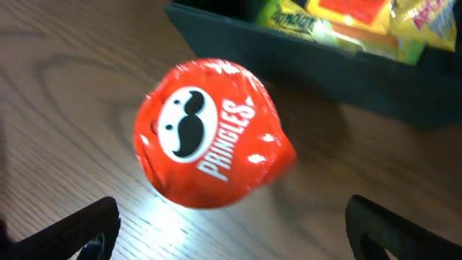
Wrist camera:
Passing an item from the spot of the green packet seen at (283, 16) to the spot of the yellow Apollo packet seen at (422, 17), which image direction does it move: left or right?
Right.
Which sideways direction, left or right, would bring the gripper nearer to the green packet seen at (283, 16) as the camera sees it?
Right.
